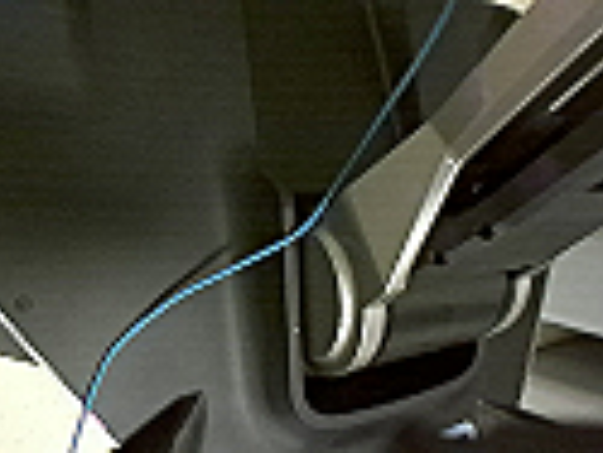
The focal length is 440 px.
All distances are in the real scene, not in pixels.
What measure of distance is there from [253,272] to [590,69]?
0.739 ft

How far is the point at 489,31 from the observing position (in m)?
0.529

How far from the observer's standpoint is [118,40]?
0.312m

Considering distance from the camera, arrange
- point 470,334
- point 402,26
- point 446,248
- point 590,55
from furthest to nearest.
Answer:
point 402,26, point 470,334, point 446,248, point 590,55

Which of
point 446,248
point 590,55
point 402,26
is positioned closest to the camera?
point 590,55

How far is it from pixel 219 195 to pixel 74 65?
136 millimetres

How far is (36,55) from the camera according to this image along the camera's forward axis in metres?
0.285

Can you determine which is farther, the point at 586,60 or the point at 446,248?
the point at 446,248

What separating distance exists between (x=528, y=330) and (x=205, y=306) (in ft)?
1.248

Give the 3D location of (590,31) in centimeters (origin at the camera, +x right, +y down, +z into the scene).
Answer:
(10.6, -7.2, 16.9)

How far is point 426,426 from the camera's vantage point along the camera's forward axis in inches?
16.18

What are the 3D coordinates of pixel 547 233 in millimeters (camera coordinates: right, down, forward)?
(142, 4, 264)

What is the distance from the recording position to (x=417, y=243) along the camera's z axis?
0.265m

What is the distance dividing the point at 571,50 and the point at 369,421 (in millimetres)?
284

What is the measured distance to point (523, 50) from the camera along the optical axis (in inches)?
7.93

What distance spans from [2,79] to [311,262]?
0.239m

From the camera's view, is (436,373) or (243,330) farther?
(436,373)

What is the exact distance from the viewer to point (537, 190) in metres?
0.203

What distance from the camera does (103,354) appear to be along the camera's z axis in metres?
0.280

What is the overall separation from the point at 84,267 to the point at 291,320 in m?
0.145

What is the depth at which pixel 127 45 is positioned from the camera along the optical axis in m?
0.315

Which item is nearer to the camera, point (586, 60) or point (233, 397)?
point (586, 60)

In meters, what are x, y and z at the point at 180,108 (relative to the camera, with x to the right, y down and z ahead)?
(-0.092, -0.090, 0.326)
